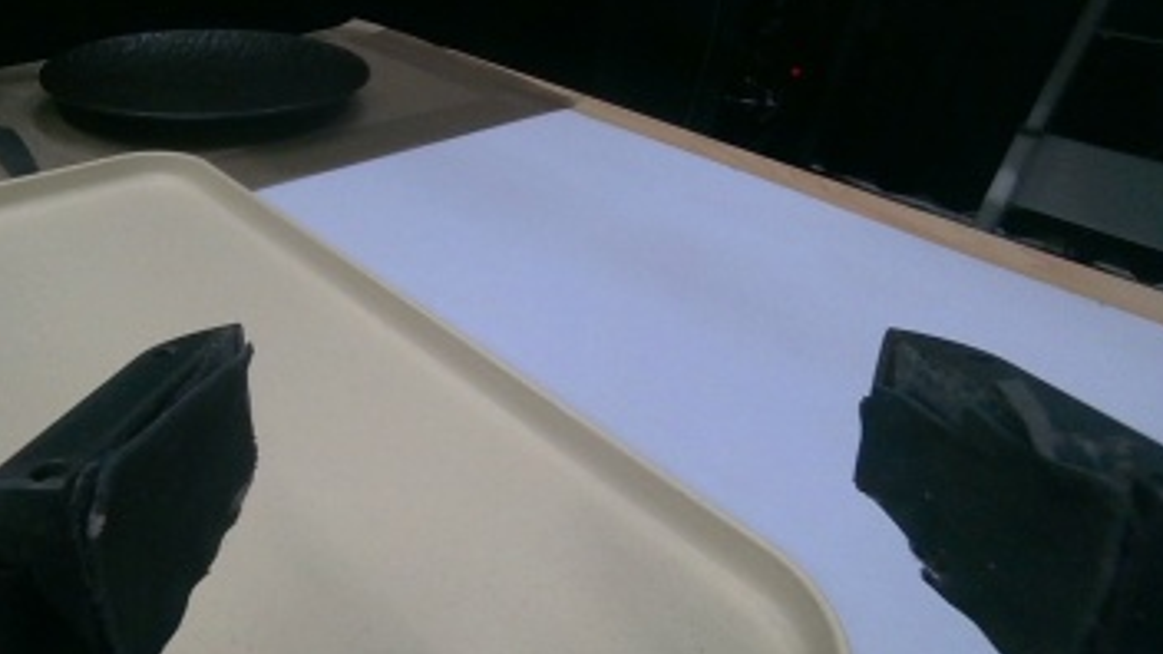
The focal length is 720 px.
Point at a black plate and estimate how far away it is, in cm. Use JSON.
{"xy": [186, 77], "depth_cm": 50.7}
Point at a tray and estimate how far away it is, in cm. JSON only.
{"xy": [474, 573], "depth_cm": 19.1}
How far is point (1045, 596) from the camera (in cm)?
6.6
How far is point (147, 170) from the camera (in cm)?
37.0
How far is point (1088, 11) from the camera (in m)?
1.359
